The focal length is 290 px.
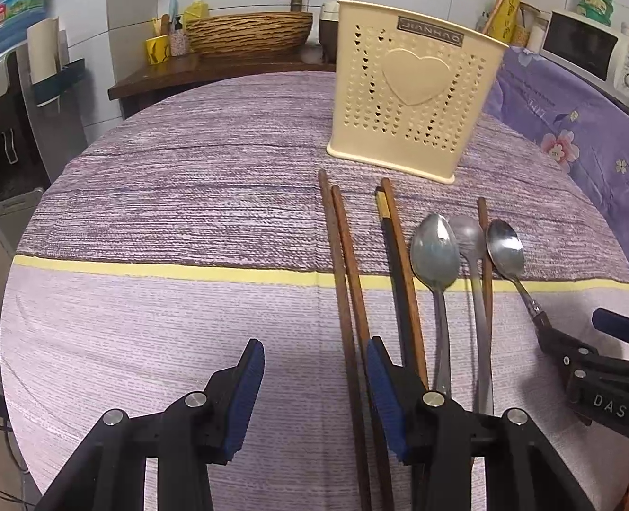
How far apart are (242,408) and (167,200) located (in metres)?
0.197

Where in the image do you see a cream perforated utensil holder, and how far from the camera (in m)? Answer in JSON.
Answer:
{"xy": [414, 95], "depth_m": 0.209}

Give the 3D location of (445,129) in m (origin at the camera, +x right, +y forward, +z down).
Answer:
(0.117, 0.226, -0.114)

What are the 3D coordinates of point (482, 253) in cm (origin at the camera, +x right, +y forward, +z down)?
(12.8, 19.6, -0.3)

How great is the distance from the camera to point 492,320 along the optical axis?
0.163 meters

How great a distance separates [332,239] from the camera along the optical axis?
0.196m

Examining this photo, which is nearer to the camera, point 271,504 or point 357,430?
point 271,504

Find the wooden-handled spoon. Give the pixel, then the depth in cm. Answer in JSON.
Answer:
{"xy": [507, 251], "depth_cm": 18.6}

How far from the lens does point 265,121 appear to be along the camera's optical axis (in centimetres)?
32.6

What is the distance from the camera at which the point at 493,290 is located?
180 millimetres

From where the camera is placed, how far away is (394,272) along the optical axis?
180mm

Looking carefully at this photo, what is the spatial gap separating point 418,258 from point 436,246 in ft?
0.048

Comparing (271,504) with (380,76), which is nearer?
(271,504)

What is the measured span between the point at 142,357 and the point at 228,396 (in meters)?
0.090

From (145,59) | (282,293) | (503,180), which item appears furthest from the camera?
(145,59)

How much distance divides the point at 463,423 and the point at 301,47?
961 millimetres

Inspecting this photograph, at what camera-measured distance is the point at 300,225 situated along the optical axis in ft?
0.677

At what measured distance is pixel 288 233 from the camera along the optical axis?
7.90 inches

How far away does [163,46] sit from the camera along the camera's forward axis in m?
0.713

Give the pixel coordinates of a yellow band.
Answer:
[173, 270]
